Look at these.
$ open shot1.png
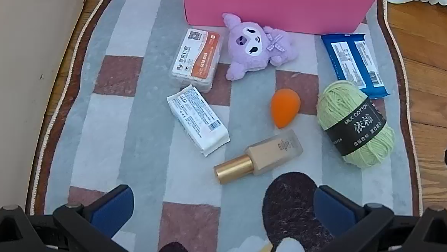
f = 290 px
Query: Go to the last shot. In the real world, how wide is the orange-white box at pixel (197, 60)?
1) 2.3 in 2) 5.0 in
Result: 1
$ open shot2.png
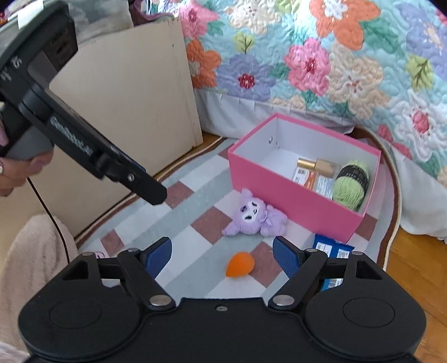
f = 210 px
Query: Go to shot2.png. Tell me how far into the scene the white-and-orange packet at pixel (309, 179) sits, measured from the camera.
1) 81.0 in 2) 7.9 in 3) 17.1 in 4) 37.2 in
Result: 3
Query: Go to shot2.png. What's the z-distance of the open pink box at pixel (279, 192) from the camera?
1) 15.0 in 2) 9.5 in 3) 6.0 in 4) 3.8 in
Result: 1
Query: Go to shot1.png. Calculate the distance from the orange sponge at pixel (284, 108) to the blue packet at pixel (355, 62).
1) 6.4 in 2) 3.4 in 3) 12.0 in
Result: 1
